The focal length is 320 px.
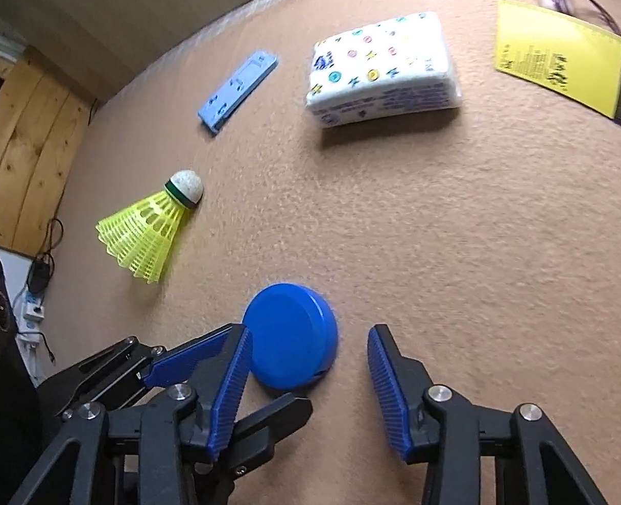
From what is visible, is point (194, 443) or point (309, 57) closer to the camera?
point (194, 443)

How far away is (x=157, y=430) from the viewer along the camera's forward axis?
6.1 centimetres

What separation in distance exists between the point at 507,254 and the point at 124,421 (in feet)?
0.466

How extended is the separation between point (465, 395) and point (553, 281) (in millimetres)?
56

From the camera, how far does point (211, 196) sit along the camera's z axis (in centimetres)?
21.3

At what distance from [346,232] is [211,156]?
0.135 metres

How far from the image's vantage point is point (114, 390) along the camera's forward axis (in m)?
0.122

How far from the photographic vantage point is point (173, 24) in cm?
33.1

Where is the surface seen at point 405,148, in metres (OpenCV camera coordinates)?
(0.046, -0.050, 0.142)

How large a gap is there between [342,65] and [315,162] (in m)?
0.056

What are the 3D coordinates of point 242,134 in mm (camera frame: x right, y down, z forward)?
(-49, -84, 211)

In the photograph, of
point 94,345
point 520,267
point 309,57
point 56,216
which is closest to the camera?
point 520,267

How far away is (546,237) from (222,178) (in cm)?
19.6

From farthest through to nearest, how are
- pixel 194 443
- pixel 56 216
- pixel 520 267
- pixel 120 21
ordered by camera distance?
pixel 56 216 → pixel 120 21 → pixel 520 267 → pixel 194 443

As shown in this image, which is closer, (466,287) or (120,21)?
(466,287)

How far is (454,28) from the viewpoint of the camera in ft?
0.455

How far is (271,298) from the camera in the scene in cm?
14.6

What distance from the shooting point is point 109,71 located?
0.432m

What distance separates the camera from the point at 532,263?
0.101 metres

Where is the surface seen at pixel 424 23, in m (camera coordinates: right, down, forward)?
(0.056, -0.112, 0.117)

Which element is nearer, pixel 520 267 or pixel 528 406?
pixel 528 406

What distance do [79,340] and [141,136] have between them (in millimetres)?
270

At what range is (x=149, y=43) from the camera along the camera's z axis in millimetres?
367
